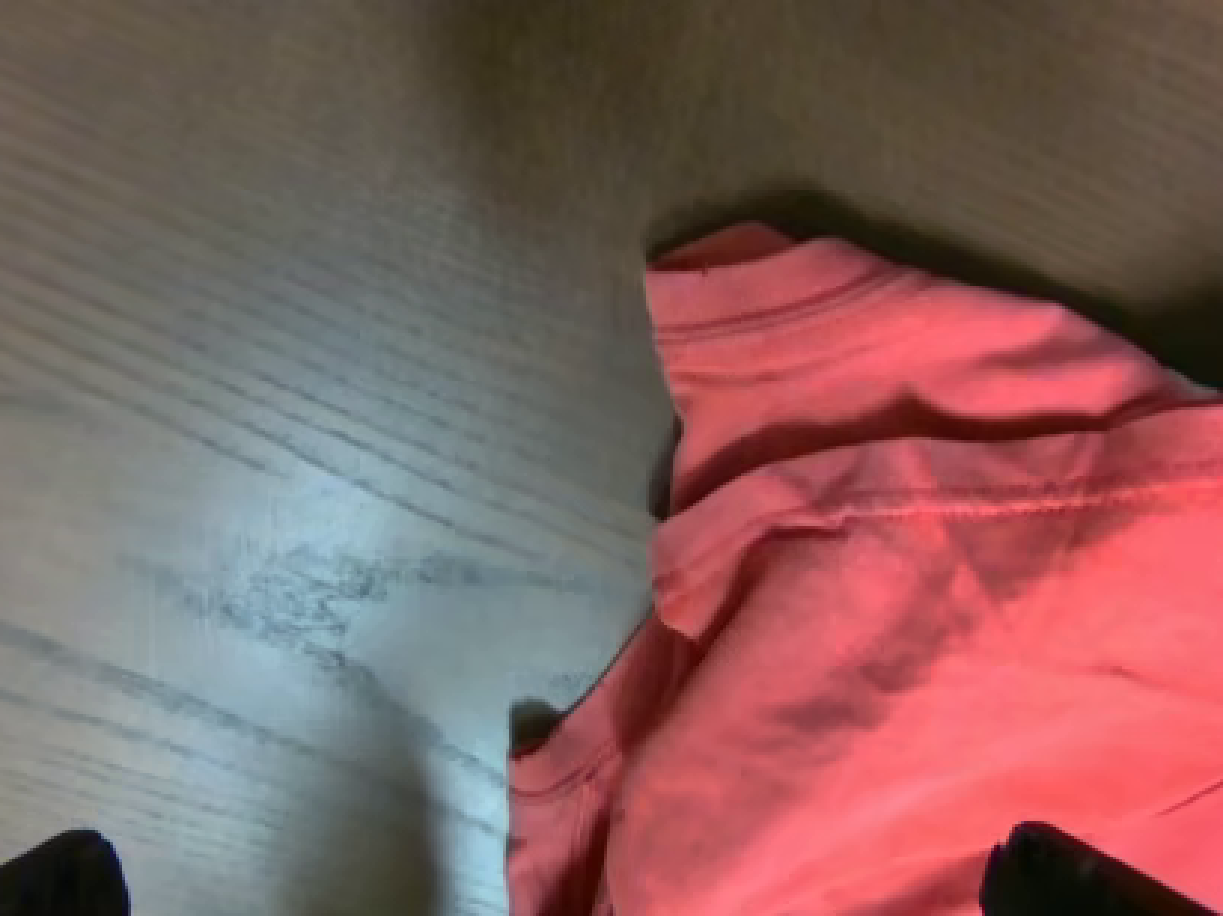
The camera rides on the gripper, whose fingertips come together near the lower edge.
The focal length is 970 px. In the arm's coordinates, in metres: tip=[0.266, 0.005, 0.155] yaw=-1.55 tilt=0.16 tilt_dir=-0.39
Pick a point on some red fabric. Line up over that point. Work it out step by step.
Red fabric: at (1069, 593)
Going straight down, the gripper lands at: (512, 473)
Offset right in the picture ≈ 0.140 m
Offset up in the picture ≈ -0.025 m
Picture right, in the arm's axes = (cos(yaw), sin(yaw)) = (cos(-1.55), sin(-1.55)) = (0.021, -1.000)
Picture up, in the arm's axes = (-sin(yaw), cos(yaw)) = (1.000, 0.021)
Move = offset right · picture right + offset up · picture up = 0.140 · (0.021, -1.000) + (-0.025) · (1.000, 0.021) = (-0.022, -0.141) m
New position = tip + move = (0.266, 0.005) + (-0.022, -0.141) = (0.244, -0.136) m
Distance to move = √((-0.022)² + (-0.141)²) = 0.143 m
Lined up already (within 0.02 m)? 0.143 ≥ 0.02, so no
